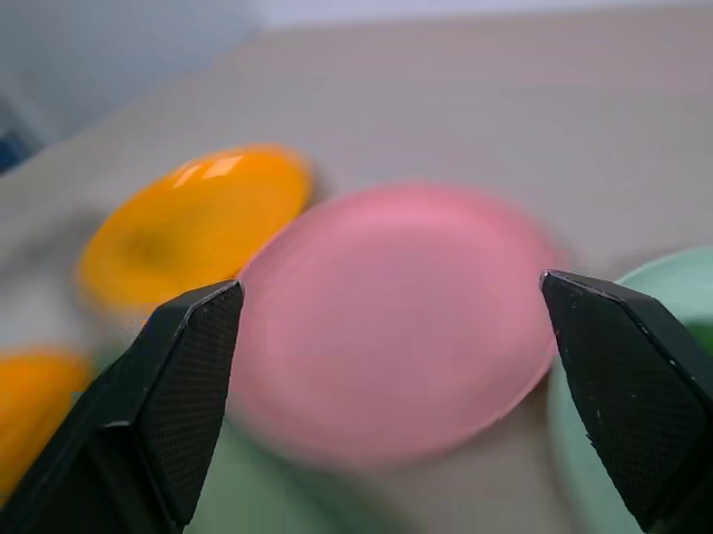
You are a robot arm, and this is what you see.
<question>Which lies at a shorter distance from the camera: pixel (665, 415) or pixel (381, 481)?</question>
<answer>pixel (665, 415)</answer>
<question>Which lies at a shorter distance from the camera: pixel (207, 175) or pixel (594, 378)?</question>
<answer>pixel (594, 378)</answer>
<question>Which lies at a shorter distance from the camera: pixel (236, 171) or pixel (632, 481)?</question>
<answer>pixel (632, 481)</answer>
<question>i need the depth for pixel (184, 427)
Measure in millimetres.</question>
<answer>68 millimetres</answer>
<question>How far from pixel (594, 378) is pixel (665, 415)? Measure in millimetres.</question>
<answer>17 millimetres</answer>
